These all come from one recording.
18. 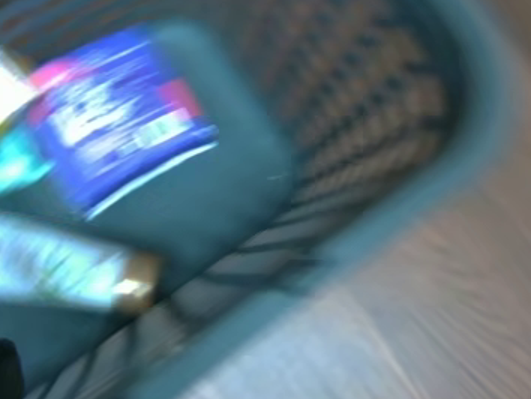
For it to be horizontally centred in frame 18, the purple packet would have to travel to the right.
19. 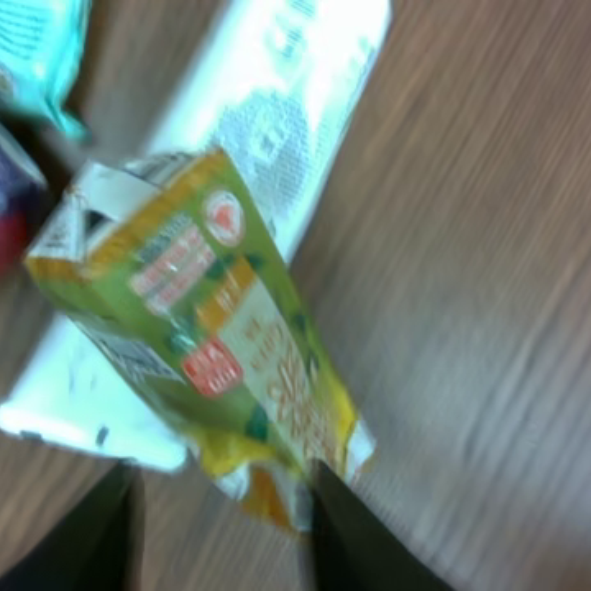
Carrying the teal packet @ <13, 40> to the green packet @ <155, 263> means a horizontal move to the right in the frame.
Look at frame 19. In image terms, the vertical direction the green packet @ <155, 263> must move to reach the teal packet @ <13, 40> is up.
